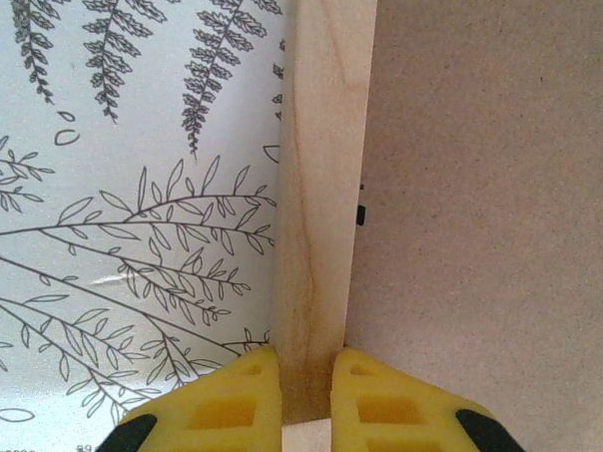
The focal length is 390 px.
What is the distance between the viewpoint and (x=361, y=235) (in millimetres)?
95

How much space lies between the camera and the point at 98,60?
3.11 inches

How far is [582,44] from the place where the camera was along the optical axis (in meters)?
0.096

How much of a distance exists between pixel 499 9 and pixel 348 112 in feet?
0.150

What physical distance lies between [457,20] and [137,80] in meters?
0.072

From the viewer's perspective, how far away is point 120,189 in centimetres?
8.6

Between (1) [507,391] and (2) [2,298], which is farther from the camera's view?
(1) [507,391]

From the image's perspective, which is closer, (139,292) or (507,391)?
(139,292)

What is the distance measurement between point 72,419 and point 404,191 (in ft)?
0.329

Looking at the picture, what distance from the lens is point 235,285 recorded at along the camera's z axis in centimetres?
9.6

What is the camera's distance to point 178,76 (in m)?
0.083

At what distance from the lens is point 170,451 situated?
57mm

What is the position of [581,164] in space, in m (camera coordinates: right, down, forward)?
(0.074, -0.016, 0.103)

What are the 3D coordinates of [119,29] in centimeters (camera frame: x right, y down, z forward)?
(-3.7, -4.0, 7.9)

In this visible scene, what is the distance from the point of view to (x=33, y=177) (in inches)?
3.21

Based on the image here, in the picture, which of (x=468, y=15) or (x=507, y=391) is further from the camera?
(x=507, y=391)

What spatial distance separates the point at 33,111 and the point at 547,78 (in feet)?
0.386

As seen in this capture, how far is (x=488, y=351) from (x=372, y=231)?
0.051 meters

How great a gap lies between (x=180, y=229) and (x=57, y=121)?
0.111 feet

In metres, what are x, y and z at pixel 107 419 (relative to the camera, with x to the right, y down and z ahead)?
(-0.049, 0.049, 0.097)

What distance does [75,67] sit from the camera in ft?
0.258
